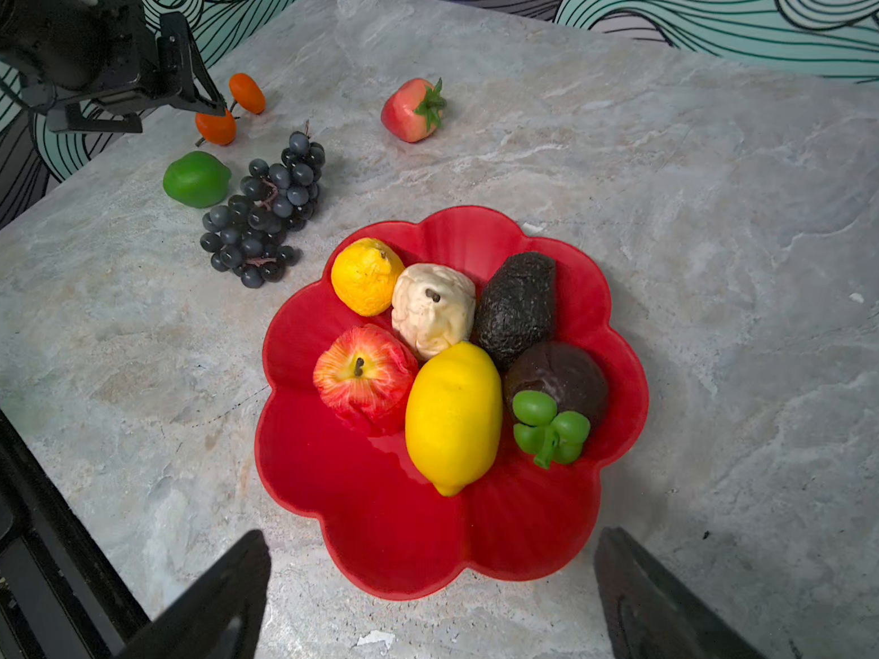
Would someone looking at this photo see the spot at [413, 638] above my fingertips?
No.

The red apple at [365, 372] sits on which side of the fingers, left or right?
Left, that's it.

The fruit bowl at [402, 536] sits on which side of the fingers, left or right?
Left, that's it.

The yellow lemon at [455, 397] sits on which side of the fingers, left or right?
Right, that's it.

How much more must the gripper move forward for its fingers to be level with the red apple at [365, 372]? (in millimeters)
It's 144 millimeters.

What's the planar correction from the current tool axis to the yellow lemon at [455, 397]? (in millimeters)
Shift 16 millimeters right and 46 millimeters down.

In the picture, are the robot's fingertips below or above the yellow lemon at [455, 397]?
In the picture, the robot's fingertips are below the yellow lemon at [455, 397].

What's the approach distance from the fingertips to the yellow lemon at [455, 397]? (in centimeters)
It's 12.6 centimeters.

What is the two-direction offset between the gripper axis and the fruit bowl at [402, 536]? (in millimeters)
Move 15 millimeters left and 117 millimeters down.

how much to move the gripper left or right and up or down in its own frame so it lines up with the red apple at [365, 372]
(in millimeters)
Move the gripper 40 millimeters left and 41 millimeters down.

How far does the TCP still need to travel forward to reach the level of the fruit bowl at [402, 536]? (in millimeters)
The fruit bowl at [402, 536] is 92 millimeters ahead.

